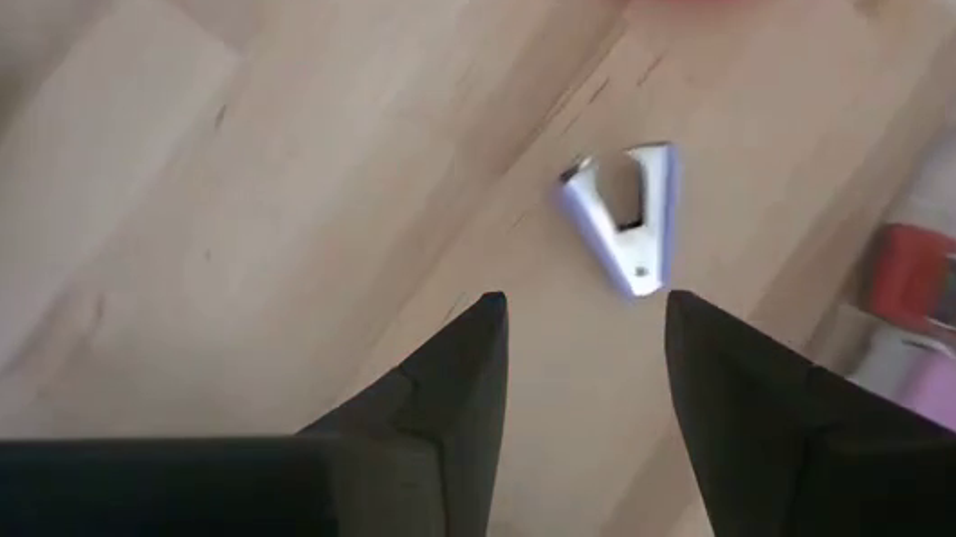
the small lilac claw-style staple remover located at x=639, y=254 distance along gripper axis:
97 millimetres
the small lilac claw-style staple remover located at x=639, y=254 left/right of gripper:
right
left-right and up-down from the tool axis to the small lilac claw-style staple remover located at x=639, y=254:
26 millimetres right, then 31 millimetres down
